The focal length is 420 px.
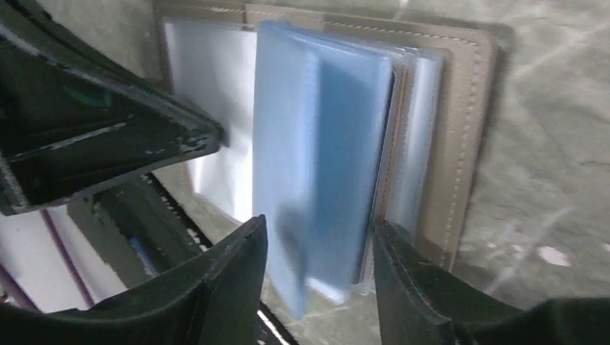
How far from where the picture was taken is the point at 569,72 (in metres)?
0.10

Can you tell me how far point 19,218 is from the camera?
1.609 feet

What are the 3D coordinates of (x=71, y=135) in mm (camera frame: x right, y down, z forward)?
(-91, -14, 169)

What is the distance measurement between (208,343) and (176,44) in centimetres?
17.2

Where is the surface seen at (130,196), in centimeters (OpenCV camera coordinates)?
(-11.9, 1.7, 29.5)

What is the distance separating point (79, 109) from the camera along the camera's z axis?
16.8cm

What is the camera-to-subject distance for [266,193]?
0.524ft

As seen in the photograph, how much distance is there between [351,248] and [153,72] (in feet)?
0.51

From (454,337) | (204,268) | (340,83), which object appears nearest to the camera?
(454,337)

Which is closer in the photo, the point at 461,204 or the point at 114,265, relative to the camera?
the point at 461,204

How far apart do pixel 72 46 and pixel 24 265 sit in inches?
19.38

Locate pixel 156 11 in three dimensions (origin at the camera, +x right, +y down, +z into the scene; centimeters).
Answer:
(-7.5, -8.1, 21.5)

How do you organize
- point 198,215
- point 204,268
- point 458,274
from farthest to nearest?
point 198,215, point 458,274, point 204,268

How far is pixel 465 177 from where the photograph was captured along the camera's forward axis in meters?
0.13

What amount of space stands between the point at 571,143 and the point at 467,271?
56mm

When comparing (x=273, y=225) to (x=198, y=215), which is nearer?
(x=273, y=225)

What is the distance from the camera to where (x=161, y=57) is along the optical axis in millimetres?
224

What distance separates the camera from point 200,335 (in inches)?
2.81

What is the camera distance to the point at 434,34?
0.407ft

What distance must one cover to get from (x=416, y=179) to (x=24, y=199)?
0.14 metres

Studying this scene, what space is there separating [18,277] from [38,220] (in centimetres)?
20.9

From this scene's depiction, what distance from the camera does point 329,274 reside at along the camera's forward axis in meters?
0.15

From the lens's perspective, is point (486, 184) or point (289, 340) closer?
point (486, 184)
